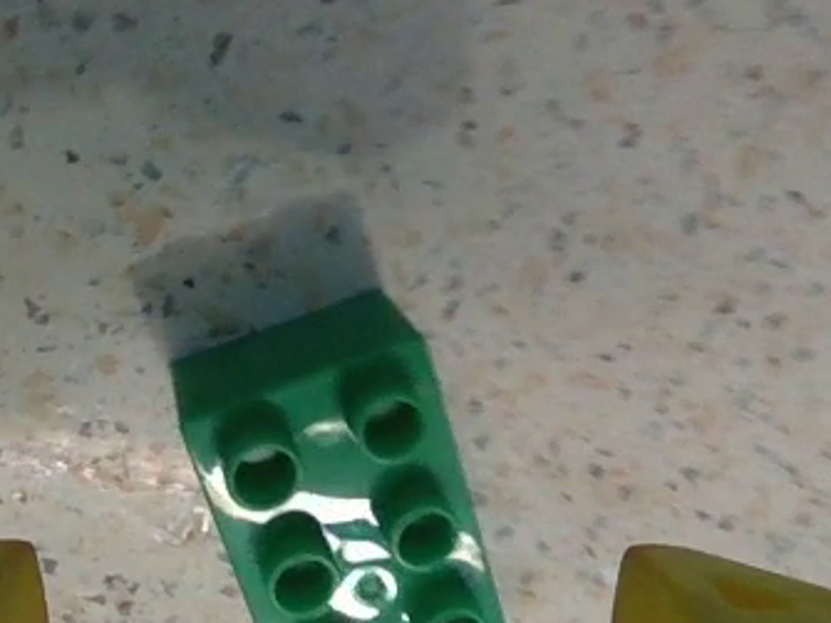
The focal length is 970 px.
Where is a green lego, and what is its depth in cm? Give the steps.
Pixel: (316, 428)
Edge pixels: (243, 592), (472, 509)
Size in pixels = sqrt((472 - 243)^2 + (592 - 509)^2) = 244 px
Physical size ≈ 3.1 cm
Depth = focal length * physical size / size in pixels = 970 * 3.1 / 244 = 12.3 cm
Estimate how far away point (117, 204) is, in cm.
12.4
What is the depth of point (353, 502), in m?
0.120
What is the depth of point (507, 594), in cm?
15.2
